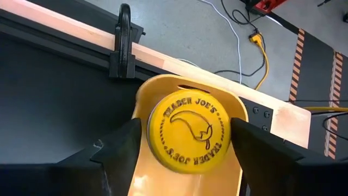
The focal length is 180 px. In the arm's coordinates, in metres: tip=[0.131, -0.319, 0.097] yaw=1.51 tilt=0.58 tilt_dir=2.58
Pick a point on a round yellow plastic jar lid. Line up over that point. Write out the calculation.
Round yellow plastic jar lid: pixel (189, 133)
Going straight down, the gripper lands at: (190, 126)
Gap right in the image ≈ -0.004 m
Gap up in the image ≈ -0.004 m
Image right, in the arm's axes = (cos(yaw), sin(yaw)) = (cos(1.51), sin(1.51)) = (0.061, 0.998)
Image up, in the arm's axes = (-sin(yaw), cos(yaw)) = (-0.998, 0.061)
Move = gap right × image right + gap up × image up = -0.004 × (0.061, 0.998) + (-0.004) × (-0.998, 0.061) = (0.004, -0.004) m
New position = tip + move = (0.131, -0.319) + (0.004, -0.004) = (0.135, -0.323) m
Distance to move = √(0.004² + (-0.004)²) = 0.006 m
Lined up before the move (within 0.02 m)? 0.006 < 0.02, so yes
